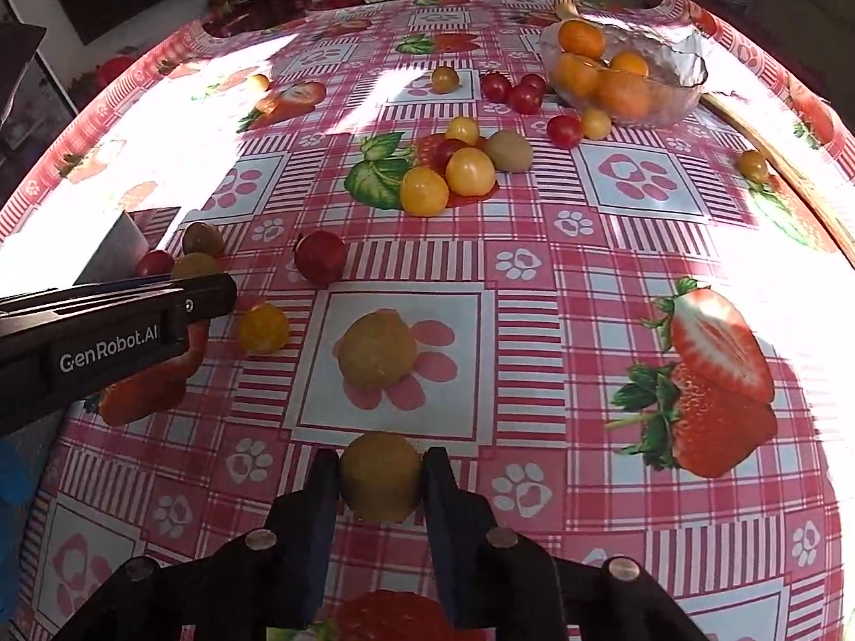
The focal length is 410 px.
[request] will need to grip the yellow bumpy fruit at [377, 348], how wide is it
Roughly is fine. Use a full sentence.
[reply] The yellow bumpy fruit at [377, 348] is roughly 28 mm across.
[request] Which is the more faraway one, the yellow-brown round fruit at [380, 475] or the yellow bumpy fruit at [377, 348]? Use a full sentence.
[reply] Between the yellow-brown round fruit at [380, 475] and the yellow bumpy fruit at [377, 348], the greater distance from the camera belongs to the yellow bumpy fruit.
